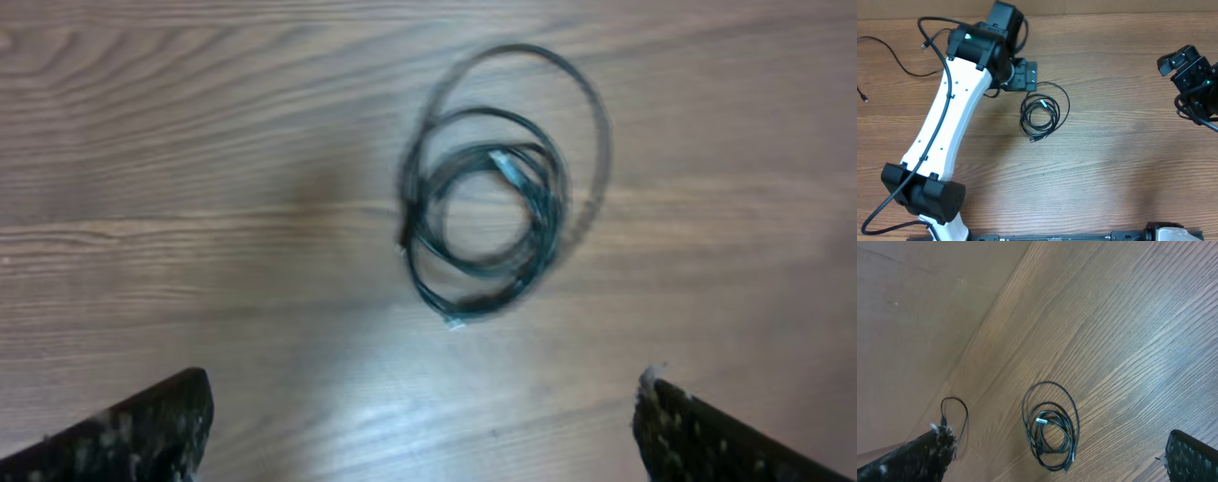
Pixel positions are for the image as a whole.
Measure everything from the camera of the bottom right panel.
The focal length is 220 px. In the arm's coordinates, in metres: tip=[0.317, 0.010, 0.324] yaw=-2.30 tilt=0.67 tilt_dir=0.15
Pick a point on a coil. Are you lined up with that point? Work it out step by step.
Coil: pixel (1049, 425)
Going straight down, the gripper lands at: (1164, 377)
Error right in the image ~ -0.249 m
Error up in the image ~ -0.129 m
Image right, in the arm's axes = (cos(yaw), sin(yaw)) = (cos(-2.30), sin(-2.30)) = (-0.666, -0.746)
Image up, in the arm's axes = (-sin(yaw), cos(yaw)) = (0.746, -0.666)
Move = error right * image right + error up * image up = -0.249 * (-0.666, -0.746) + (-0.129) * (0.746, -0.666) = (0.070, 0.272) m
Goal = tip + move = (0.317, 0.010) + (0.070, 0.272) = (0.387, 0.282) m
Distance to move = sqrt(0.070**2 + 0.272**2) = 0.281 m
Lined up (within 0.02 m)? 0.281 >= 0.02, so no
